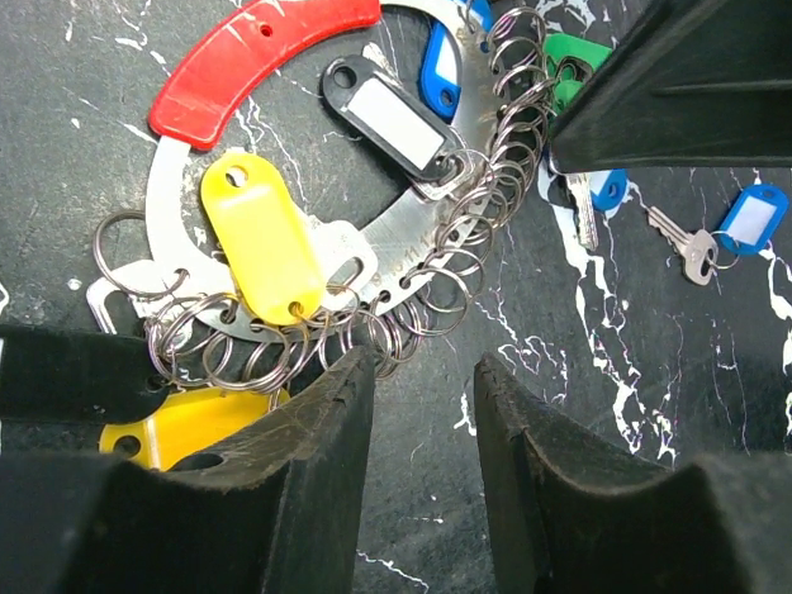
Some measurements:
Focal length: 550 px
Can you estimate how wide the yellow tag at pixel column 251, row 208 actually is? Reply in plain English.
The yellow tag at pixel column 251, row 208 has a width of 22mm.

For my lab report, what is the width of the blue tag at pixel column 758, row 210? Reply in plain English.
The blue tag at pixel column 758, row 210 measures 22mm across.

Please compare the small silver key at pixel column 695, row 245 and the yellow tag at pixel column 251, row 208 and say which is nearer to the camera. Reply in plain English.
Between the small silver key at pixel column 695, row 245 and the yellow tag at pixel column 251, row 208, the one closer to the camera is the yellow tag.

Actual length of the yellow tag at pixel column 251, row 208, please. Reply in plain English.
The maximum extent of the yellow tag at pixel column 251, row 208 is roughly 48mm.

